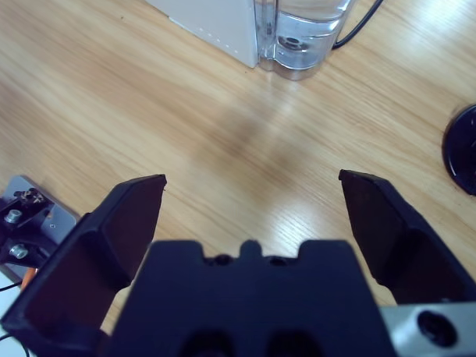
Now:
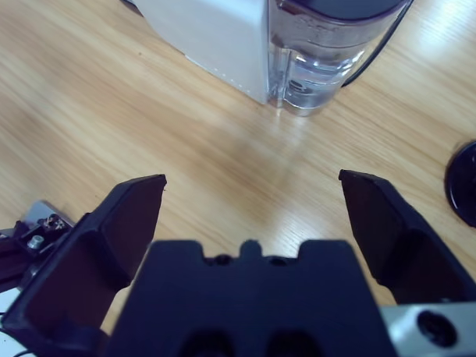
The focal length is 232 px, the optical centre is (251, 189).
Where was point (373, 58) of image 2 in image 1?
[367, 19]
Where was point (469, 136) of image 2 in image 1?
[467, 100]
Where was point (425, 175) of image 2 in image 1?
[422, 141]
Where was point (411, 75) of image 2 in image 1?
[407, 37]
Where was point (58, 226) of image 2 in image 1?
[36, 200]
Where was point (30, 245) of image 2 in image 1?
[7, 219]
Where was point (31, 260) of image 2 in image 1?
[8, 234]
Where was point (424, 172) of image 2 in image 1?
[422, 138]
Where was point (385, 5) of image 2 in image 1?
out of view
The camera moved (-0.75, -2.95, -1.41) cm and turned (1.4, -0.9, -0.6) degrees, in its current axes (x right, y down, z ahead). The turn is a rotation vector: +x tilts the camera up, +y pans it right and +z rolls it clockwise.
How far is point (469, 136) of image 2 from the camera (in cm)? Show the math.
Match in image 1: (467, 100)
Lens distortion: too large to triangulate
Estimated depth ≈ 27.2 cm
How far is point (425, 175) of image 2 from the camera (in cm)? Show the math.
Match in image 1: (422, 141)
Lens distortion: small
Corrected for the turn = (422, 141) rotated by (-1.4, 0.9, 0.6) degrees = (427, 148)
Shift in y = 148 − 175 = -27 px
Pixels from centre = 148 − 189 = -41 px
Depth = (focal length × move down − pixels from centre × move ahead) / shift = (232 × (-2.95) − (-41) × (-1.41)) / (-27) = (-684.4 − 57.81) / (-27) = -742.21 / (-27) = 27.5 cm
